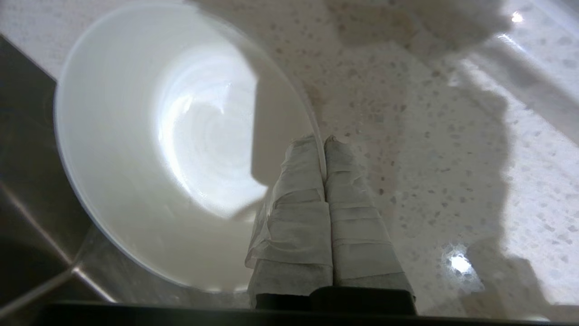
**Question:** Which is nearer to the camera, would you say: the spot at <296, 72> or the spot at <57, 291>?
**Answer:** the spot at <296, 72>

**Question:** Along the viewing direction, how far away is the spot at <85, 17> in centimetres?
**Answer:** 17.6cm

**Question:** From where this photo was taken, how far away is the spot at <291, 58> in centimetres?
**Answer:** 14.5cm

